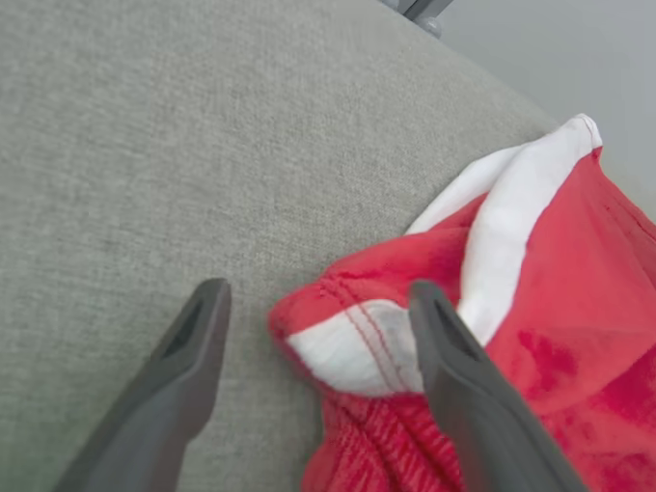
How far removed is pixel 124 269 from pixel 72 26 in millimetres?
78

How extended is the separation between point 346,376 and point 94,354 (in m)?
0.058

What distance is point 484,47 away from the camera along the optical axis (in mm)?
620

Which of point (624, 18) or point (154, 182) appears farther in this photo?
point (624, 18)

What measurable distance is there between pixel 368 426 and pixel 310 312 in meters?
0.033

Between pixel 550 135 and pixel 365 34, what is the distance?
122 mm

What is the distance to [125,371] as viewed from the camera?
0.351 feet

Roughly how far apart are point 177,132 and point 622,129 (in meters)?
0.796

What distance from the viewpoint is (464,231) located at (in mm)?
177

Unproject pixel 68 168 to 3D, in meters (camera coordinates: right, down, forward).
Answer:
(-0.066, -0.020, 0.120)

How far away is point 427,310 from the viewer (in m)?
0.094

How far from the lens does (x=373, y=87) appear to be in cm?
21.6

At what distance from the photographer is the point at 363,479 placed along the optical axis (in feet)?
0.362

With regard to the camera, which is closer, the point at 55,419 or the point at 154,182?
the point at 55,419

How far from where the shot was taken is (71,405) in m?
0.099

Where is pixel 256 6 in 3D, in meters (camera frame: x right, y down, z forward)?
(-0.029, -0.098, 0.195)

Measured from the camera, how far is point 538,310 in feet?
0.587

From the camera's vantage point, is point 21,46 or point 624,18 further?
point 624,18

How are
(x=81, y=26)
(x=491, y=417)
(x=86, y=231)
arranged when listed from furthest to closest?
(x=81, y=26), (x=86, y=231), (x=491, y=417)

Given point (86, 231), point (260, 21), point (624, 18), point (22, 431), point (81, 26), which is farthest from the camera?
point (624, 18)

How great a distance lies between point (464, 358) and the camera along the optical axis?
8.0 centimetres

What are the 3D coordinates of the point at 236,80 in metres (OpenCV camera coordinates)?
(-0.032, -0.058, 0.167)

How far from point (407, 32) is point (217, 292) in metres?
0.228
